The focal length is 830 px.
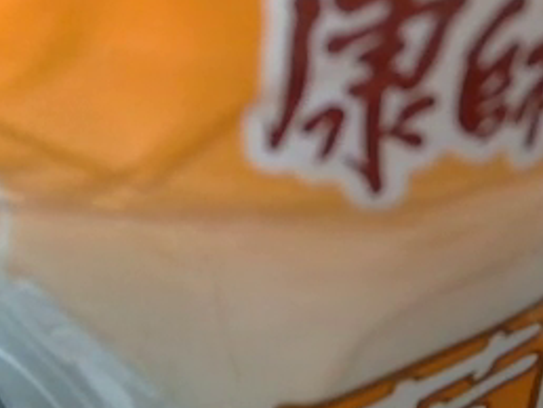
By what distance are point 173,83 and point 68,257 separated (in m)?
0.017

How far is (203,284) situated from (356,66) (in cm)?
1.8

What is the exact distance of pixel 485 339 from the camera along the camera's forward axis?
0.200 ft

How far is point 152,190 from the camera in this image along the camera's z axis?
0.050 m

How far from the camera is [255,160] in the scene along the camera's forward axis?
0.048 metres

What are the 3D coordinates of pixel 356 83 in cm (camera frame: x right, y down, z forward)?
(0.5, -0.7, 4.5)

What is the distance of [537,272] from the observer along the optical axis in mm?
59

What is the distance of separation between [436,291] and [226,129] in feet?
0.063

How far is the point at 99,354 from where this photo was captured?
0.063m

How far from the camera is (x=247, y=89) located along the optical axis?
0.045 m

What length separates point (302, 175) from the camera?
0.048 m

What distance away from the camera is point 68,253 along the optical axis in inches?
2.19

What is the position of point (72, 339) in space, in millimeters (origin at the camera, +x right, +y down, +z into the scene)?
(-14, 10, 63)

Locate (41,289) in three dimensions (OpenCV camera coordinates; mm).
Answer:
(-16, 6, 59)

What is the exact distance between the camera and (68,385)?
68 mm

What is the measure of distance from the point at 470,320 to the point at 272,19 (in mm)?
28

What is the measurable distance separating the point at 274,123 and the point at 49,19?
1.3 cm
